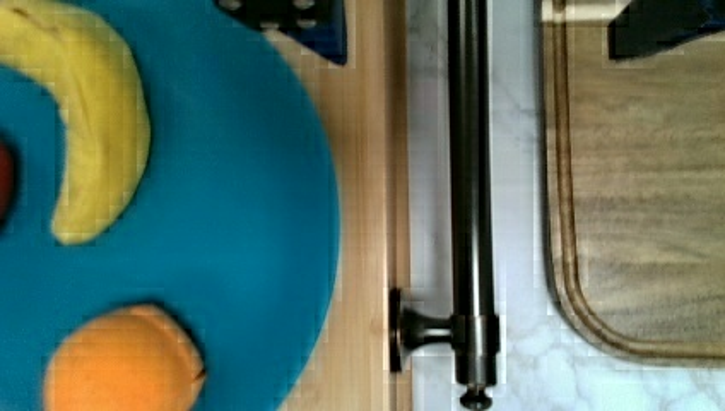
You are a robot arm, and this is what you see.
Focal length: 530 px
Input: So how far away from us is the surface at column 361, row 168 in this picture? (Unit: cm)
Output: roughly 24.3 centimetres
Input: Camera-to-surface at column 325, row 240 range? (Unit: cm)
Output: roughly 22.2 centimetres
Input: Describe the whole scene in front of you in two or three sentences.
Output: On the left, a banana and a rounded orange item sit on a blue surface with a curved edge, with a bit of something red at the photo's edge. A dark metal bar handle runs down beside a strip of light wood. On the right, a brown wooden board with a groove near its rim lies on a white, marble-patterned surface.
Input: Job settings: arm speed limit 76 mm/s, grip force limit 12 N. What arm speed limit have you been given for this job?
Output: 76 mm/s
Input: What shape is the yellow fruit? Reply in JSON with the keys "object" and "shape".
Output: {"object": "yellow fruit", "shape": "curved"}
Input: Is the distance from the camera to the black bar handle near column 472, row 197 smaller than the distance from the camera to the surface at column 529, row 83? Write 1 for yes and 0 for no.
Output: 1
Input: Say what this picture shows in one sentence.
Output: A close view from above shows a blue round surface holding a banana and an orange item, next to a dark bar handle and a grooved wooden board.
